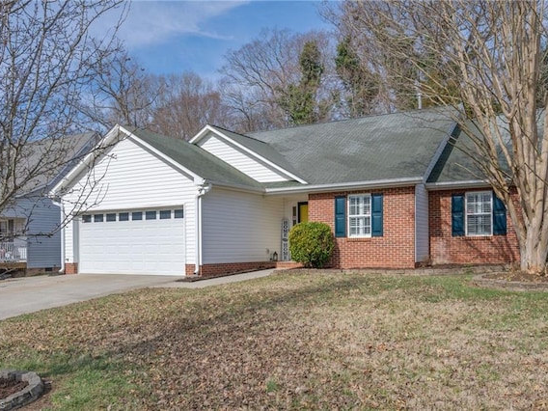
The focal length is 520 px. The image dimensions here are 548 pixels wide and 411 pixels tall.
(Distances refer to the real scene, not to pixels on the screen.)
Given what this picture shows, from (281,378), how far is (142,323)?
3925 mm

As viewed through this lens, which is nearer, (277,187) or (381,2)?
(381,2)

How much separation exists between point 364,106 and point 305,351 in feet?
85.5

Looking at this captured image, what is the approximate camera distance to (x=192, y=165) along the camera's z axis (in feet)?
54.6

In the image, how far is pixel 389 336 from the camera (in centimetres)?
714

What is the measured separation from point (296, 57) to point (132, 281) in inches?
1021

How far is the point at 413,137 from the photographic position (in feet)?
61.2

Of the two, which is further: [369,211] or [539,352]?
[369,211]

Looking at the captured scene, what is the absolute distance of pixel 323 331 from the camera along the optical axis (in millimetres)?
7540

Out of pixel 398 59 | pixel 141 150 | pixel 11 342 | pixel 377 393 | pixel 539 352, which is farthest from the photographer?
pixel 141 150

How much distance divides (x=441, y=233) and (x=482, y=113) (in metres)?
5.11

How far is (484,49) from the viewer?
11673mm

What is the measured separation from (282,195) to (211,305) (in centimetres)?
857

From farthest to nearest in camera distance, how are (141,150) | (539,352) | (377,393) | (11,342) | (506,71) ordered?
(141,150)
(506,71)
(11,342)
(539,352)
(377,393)

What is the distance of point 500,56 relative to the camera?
12.1m

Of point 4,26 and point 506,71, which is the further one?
point 506,71

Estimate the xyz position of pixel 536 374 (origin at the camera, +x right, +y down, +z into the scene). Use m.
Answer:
(2.80, 1.80, 5.52)

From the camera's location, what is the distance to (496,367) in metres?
5.79

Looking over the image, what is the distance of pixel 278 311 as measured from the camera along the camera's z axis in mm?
9196

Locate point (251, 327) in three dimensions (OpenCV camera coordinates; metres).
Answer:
(-0.35, 1.89, 8.02)

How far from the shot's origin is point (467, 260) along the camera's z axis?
52.9ft

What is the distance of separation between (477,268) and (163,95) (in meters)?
32.0

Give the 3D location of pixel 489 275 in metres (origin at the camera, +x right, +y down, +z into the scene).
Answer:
(5.02, 1.63, 12.06)
